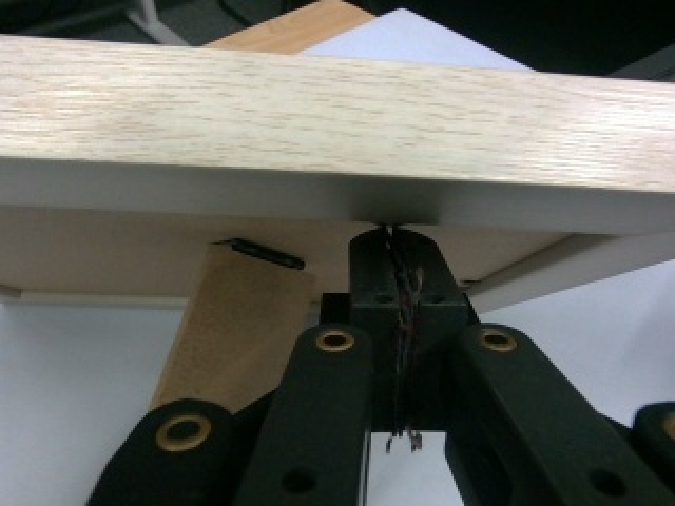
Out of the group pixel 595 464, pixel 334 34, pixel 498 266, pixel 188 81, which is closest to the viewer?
pixel 595 464

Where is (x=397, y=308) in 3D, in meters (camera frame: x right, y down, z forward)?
(0.010, 0.009, 0.077)

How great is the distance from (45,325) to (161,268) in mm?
97

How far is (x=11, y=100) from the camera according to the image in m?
0.068

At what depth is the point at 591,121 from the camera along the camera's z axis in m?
0.095

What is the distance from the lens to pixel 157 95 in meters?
0.070

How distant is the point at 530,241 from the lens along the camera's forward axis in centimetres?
15.7

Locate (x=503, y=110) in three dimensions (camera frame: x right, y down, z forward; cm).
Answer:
(3.4, -3.0, 9.4)

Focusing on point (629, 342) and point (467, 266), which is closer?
point (467, 266)

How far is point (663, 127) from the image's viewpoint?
0.312 feet

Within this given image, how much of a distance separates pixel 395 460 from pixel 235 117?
0.621 feet

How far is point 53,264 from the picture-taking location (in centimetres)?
19.6

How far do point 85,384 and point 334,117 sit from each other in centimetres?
21.6

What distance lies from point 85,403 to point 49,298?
6.7 cm

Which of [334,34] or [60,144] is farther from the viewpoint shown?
[334,34]

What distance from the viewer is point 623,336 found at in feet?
0.853

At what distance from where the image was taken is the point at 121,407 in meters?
0.221
